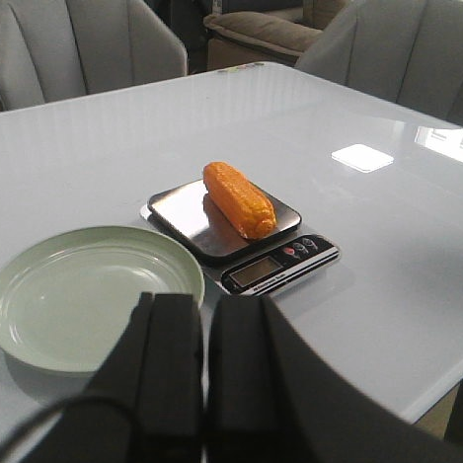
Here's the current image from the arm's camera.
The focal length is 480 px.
**Any idea how wide the corn is?**
4.5 cm

**How far away from the viewer does the scale sit?**
49.0 cm

